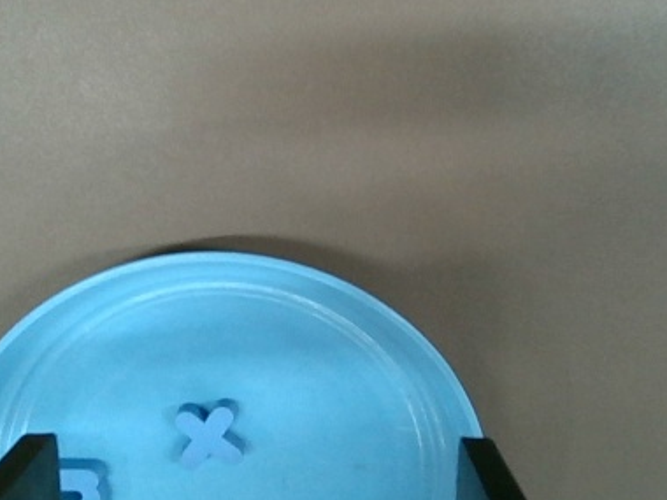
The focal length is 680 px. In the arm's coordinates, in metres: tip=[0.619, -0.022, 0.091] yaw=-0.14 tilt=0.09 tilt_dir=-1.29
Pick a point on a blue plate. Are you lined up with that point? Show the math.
Blue plate: at (230, 399)
Spot straight below the gripper: (263, 341)
Gap right in the image ≈ -0.014 m
Gap up in the image ≈ -0.023 m
Image right, in the arm's axes = (cos(yaw), sin(yaw)) = (cos(-0.14), sin(-0.14)) = (0.990, -0.140)
Image up, in the arm's axes = (-sin(yaw), cos(yaw)) = (0.140, 0.990)
Move = gap right × image right + gap up × image up = -0.014 × (0.990, -0.140) + (-0.023) × (0.140, 0.990) = (-0.017, -0.021) m
Goal = tip + move = (0.619, -0.022) + (-0.017, -0.021) = (0.602, -0.043) m
Distance to move = √((-0.017)² + (-0.021)²) = 0.027 m
Lined up (within 0.02 m)? 0.027 ≥ 0.02, so no
